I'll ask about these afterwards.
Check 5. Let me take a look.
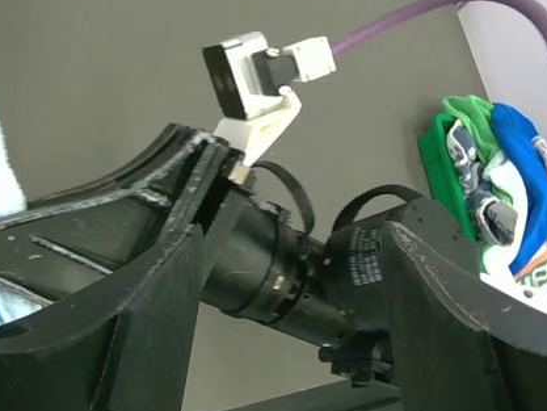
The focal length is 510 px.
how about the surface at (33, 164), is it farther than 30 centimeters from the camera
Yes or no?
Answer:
yes
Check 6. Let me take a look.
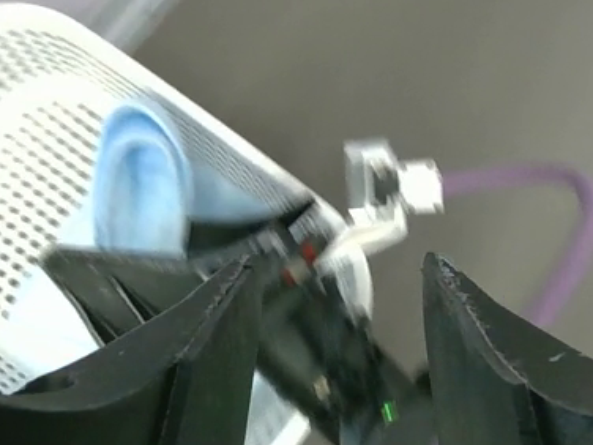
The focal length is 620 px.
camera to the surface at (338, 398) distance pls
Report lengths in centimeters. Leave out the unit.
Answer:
30.8
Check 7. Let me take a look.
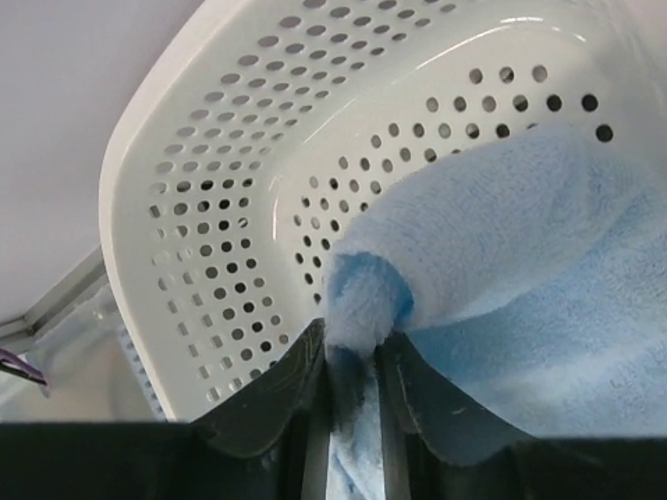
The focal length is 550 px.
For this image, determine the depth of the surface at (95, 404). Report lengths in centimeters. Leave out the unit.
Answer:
49.0
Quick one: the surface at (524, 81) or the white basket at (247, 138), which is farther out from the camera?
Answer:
white basket at (247, 138)
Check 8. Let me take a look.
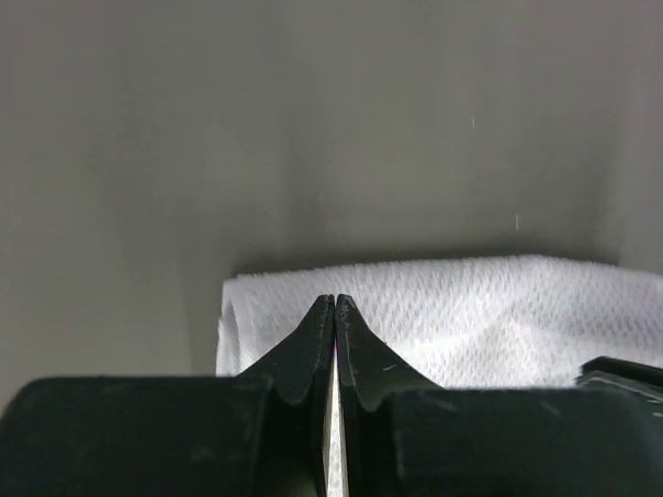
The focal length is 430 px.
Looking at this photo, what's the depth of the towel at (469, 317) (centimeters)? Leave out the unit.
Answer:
19.2
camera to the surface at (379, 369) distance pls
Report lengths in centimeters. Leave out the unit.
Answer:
8.4
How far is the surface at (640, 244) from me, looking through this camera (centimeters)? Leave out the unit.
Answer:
25.2
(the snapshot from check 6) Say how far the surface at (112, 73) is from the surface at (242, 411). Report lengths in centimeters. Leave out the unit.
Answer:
37.0
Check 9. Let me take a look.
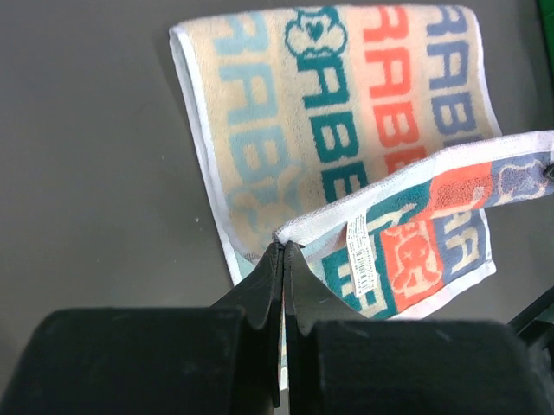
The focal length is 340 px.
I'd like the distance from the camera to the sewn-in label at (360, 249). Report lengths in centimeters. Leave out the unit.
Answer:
18.4
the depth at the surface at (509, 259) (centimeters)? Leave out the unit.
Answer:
35.0
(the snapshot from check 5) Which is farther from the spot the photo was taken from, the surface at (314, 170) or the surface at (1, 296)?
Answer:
surface at (314, 170)
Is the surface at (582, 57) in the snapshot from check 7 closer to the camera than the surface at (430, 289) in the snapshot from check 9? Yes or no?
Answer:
yes
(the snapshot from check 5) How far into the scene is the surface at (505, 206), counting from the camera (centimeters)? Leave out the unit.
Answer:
72.7
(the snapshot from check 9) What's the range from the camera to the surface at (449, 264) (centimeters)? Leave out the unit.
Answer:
31.0
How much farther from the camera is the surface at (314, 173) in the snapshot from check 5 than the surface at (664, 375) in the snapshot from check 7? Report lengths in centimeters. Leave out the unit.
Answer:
54.2
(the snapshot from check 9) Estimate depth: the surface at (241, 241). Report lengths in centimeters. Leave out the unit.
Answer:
22.9
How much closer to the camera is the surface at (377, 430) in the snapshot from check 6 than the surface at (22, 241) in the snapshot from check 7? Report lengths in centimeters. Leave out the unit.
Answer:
8.1
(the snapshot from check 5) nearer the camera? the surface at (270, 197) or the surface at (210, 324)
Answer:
surface at (210, 324)
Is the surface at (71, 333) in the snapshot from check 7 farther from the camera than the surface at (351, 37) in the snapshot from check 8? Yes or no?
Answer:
yes
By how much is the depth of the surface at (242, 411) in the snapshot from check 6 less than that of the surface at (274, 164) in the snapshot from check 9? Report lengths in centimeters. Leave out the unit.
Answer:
11.0
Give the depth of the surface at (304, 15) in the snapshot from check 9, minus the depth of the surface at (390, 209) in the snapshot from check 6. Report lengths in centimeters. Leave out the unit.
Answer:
-6.8
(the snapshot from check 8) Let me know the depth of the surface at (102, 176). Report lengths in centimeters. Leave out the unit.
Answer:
15.3
